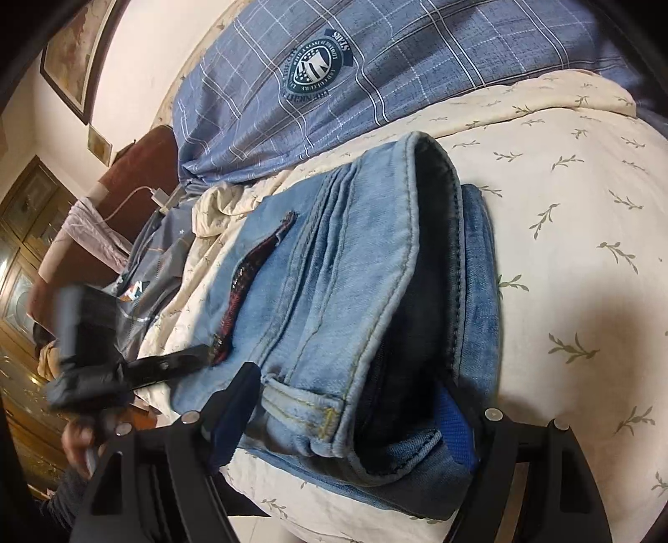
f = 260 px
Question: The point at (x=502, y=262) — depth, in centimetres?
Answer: 11.6

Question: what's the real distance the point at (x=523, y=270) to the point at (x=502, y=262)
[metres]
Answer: 0.014

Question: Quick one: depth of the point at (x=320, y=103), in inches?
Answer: 13.9

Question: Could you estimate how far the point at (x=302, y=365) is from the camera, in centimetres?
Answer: 9.5

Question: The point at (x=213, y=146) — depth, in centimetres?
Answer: 52.8

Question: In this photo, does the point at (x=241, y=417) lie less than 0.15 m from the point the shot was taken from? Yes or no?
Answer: Yes.

